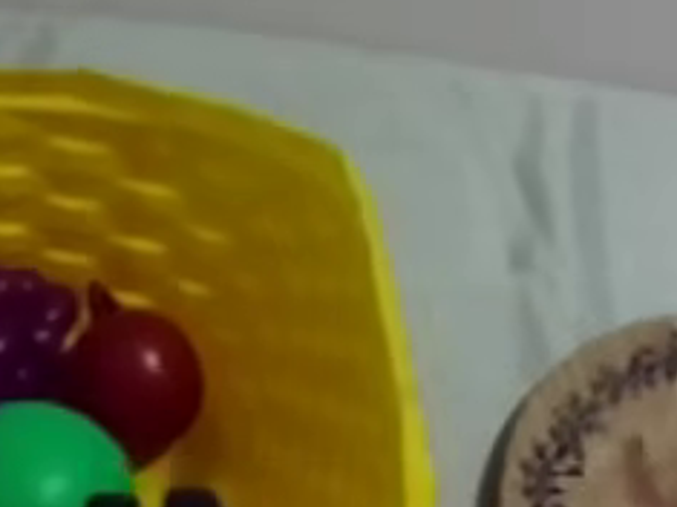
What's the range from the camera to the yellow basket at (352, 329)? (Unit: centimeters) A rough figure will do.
About 33 centimeters from the camera.
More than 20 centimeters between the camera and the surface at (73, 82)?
Yep.
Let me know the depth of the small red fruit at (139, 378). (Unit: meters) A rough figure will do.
Somewhere near 0.37 meters.
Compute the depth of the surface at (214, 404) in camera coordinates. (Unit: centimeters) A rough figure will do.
Estimated at 40 centimeters.
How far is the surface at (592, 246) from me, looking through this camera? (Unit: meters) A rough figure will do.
Roughly 0.57 meters.
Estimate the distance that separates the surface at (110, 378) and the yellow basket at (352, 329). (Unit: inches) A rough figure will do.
It comes to 3 inches.
